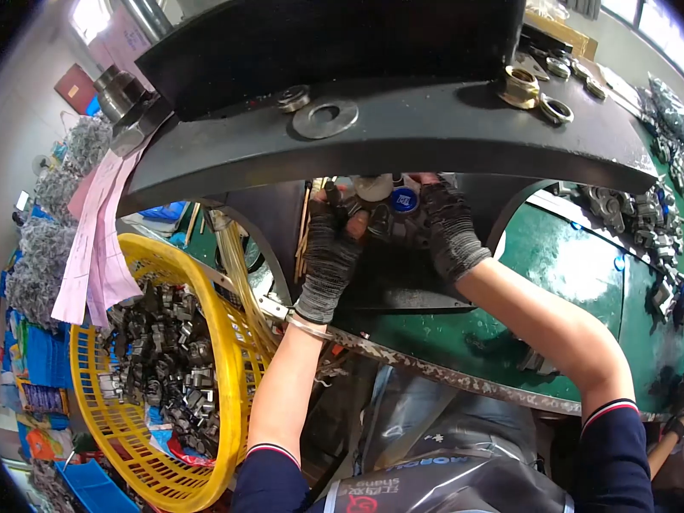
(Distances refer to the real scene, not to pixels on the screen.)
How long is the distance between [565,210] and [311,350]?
0.44 m

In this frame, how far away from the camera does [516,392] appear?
24.6 centimetres

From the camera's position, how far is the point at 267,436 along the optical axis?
0.24 metres

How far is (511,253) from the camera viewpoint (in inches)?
12.39

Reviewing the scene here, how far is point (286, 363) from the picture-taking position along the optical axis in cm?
26.4

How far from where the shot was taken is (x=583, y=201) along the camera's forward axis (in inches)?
12.12

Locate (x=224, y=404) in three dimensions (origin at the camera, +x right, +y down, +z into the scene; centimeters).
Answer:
(-14.0, 17.0, 24.9)

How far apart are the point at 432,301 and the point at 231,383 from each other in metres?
0.26

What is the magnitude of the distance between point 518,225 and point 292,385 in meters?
0.37

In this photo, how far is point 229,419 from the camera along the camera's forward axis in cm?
24.3

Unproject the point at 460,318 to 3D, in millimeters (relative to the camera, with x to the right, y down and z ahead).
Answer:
(150, 78, 302)

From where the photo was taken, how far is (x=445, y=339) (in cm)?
29.7

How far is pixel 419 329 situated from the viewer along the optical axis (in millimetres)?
311

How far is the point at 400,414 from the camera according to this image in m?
0.40

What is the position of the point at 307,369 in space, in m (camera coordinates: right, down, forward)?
(-0.041, 0.129, 0.281)
